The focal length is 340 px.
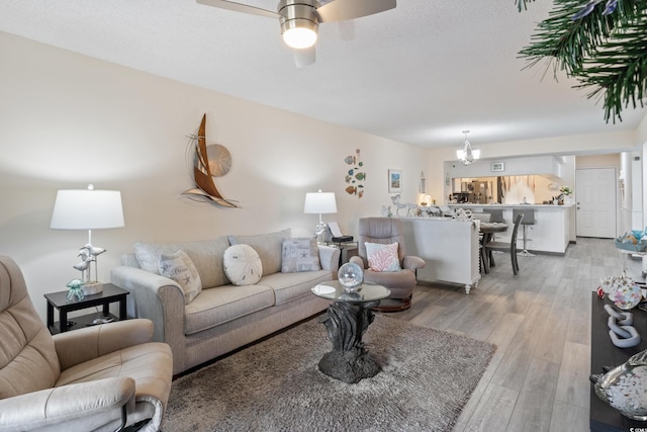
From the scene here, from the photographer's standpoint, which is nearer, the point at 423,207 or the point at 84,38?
the point at 84,38

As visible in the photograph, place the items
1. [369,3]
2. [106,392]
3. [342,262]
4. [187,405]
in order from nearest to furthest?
1. [106,392]
2. [369,3]
3. [187,405]
4. [342,262]

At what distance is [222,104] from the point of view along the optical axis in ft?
12.3

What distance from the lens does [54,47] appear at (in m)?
2.62

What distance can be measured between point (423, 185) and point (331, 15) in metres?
6.65

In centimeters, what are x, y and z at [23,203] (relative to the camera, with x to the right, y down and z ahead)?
(-221, -9, 251)

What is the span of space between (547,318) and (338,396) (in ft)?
8.62

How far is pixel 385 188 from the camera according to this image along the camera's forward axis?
6570mm

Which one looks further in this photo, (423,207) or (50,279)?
(423,207)

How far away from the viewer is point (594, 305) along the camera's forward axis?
245 cm

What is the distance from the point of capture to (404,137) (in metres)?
6.48

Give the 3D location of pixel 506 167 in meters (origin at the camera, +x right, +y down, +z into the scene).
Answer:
(4.31, -1.14, 8.00)

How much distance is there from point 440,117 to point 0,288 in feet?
16.3

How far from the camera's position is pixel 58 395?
129cm

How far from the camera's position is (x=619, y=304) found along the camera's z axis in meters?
2.19

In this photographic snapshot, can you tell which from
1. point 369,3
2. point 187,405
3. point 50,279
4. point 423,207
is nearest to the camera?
point 369,3

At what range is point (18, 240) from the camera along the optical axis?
248 centimetres

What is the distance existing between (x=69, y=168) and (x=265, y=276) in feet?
6.42

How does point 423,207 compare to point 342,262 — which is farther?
point 423,207

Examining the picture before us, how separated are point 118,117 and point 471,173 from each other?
25.4 feet

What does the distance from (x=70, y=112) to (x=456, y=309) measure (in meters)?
4.20

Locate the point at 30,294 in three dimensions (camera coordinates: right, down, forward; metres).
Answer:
(-2.17, 0.59, 2.53)

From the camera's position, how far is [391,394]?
2.25m
